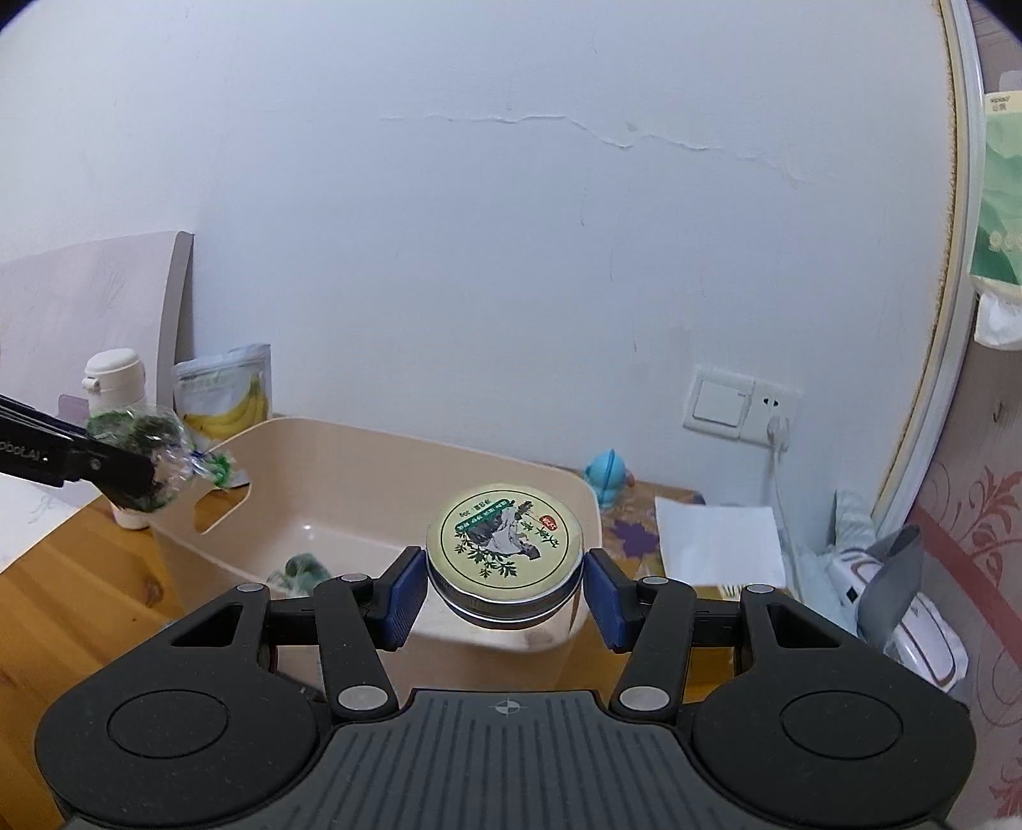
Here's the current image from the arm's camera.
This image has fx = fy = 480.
1. Which side of the image would the white bottle at pixel (115, 376) move toward on its way to the beige plastic bin at pixel (345, 494), the left or the right?
a) right
b) left
a
2. Which direction on screen, down or up, brings the white bottle at pixel (115, 376) to the round tin at pixel (505, 546)?
a) down
b) up
a
3. Which side is the round tin at pixel (505, 546) on compared to the white bottle at pixel (115, 376) in the image, right or left?
a) right
b) left
a
4. From where the camera sits, is the white bottle at pixel (115, 376) closer or farther than the round tin at pixel (505, 546)?
a) closer
b) farther
b
5. Does the round tin at pixel (505, 546) come in wider than 3 in?
a) No
b) Yes
a
6. Would you say the beige plastic bin at pixel (345, 494) is closer to the viewer than the round tin at pixel (505, 546), or farther from the viewer?
a) farther
b) closer
a
